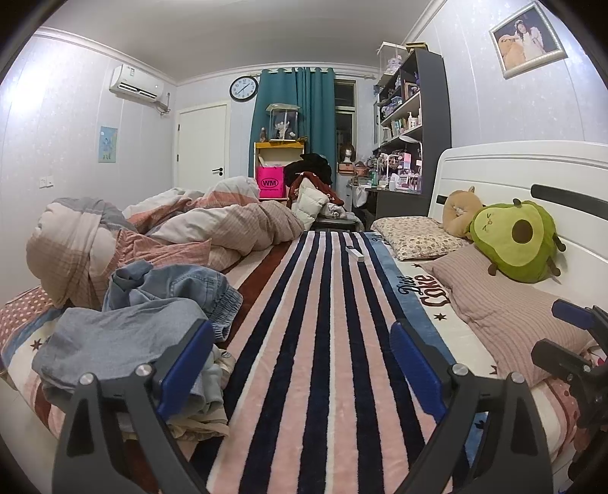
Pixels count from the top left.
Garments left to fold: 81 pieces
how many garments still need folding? There are 81 pieces left to fold.
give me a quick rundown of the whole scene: It's a bedroom seen from over a bed, with a crumpled duvet and some denim clothing on the left and pillows and plush toys on the right. At the back there are teal curtains, a wall clock, a white door and a dark shelf full of items. An air conditioner is mounted on the left wall.
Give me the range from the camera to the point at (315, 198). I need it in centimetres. 202.7
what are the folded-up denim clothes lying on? They're lying on the bed.
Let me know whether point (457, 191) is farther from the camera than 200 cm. no
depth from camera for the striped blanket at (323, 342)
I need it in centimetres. 46.5
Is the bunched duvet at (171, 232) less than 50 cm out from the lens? no
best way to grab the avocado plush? Close the jaws gently around its soft body and lift it straight up, since it will squash under pressure.
